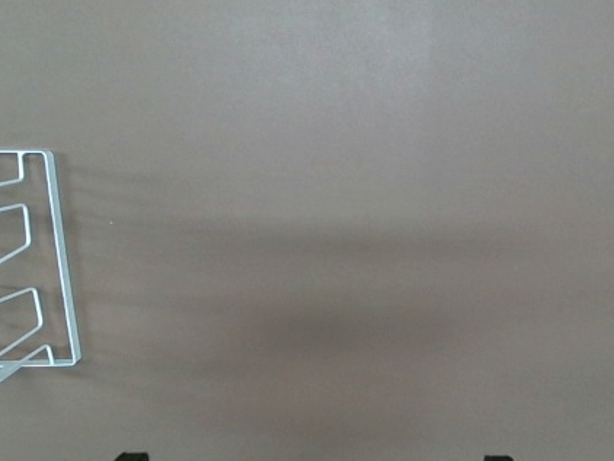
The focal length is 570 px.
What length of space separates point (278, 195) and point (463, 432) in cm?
33.5

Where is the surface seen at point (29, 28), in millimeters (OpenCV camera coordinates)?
(-263, -193, 568)

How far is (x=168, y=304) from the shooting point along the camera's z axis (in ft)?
2.009

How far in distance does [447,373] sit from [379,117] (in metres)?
0.284

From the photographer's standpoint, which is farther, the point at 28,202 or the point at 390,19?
the point at 28,202

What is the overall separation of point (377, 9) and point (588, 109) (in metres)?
0.228

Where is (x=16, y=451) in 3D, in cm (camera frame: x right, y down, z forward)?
(-33.2, 25.5, 66.4)

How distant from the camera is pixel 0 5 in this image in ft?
1.857

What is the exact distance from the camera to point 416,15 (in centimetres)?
53.4

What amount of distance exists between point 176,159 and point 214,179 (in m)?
0.042

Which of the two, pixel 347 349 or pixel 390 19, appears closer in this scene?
pixel 390 19

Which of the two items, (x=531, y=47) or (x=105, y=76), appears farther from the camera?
(x=105, y=76)

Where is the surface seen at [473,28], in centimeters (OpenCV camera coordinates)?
(15.9, -19.2, 53.1)

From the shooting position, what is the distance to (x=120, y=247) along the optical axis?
604 millimetres

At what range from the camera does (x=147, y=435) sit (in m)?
0.646

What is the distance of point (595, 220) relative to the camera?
1.824 feet

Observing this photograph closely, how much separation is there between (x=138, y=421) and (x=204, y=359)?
0.357 feet

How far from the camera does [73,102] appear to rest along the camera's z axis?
0.578 m

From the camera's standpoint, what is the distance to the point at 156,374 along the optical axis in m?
0.630

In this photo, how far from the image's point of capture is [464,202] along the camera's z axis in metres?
0.564

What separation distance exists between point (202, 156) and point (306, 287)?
0.557ft
